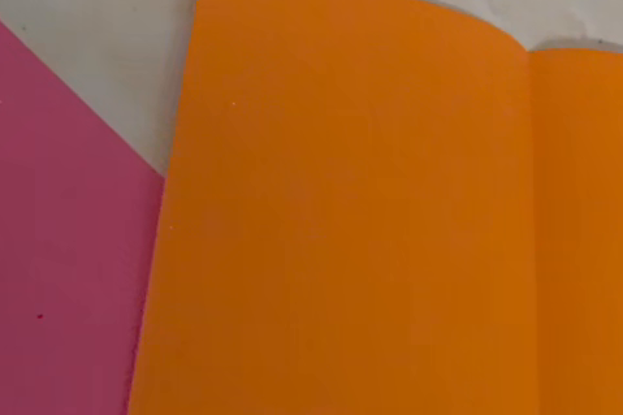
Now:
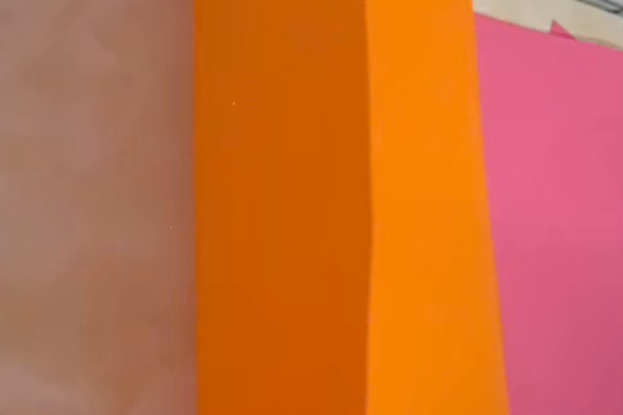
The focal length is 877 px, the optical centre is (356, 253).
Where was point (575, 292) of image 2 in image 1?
out of view
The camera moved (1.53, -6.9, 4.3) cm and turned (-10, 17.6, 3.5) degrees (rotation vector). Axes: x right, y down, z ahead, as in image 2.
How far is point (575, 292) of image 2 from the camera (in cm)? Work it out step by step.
Match in image 1: out of view, so can't triangulate
Estimated depth ≈ 28.5 cm
